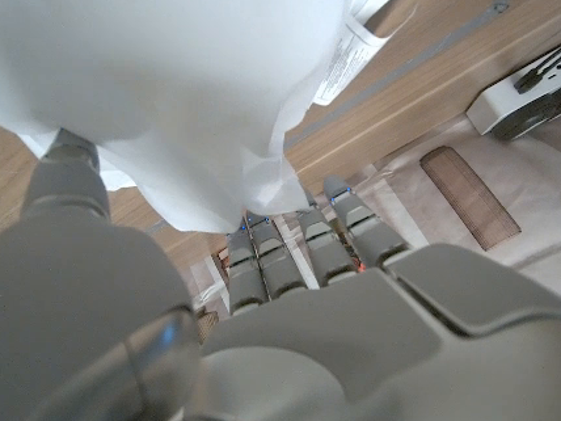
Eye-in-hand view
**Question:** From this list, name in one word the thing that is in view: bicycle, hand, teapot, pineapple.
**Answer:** Hand

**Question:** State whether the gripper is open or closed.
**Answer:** It is open

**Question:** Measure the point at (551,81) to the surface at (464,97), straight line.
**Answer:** 0.09 metres

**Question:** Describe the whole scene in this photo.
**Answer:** A grey robotic hand with several jointed fingers reaches towards a thin white sheet-like item with a printed label at its edge. Behind it are a wooden surface and a pale, wrinkled covering with a brown rectangular patch. Part of a white and dark object shows at the right edge.

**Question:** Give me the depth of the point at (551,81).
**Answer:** 0.42 metres

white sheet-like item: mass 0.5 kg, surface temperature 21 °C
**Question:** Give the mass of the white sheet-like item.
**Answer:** 0.5 kg

